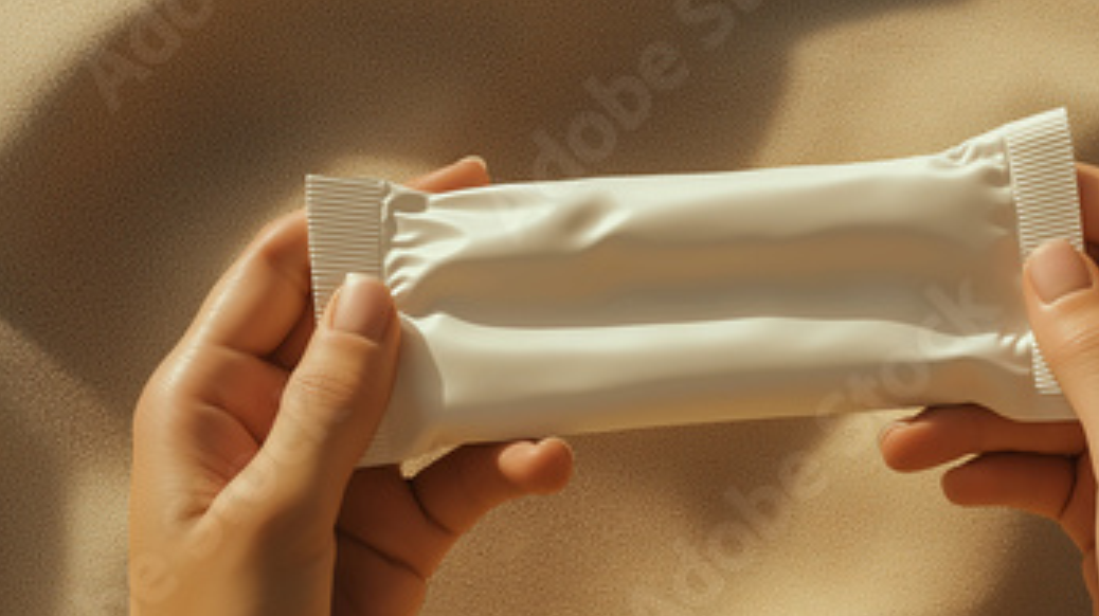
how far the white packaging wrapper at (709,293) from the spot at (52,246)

7.1 inches

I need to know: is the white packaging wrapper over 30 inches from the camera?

nope

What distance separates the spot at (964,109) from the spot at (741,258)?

4.3 inches

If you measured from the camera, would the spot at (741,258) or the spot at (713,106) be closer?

the spot at (741,258)

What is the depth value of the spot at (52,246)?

22.1 inches

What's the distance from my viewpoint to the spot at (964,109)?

22.7 inches

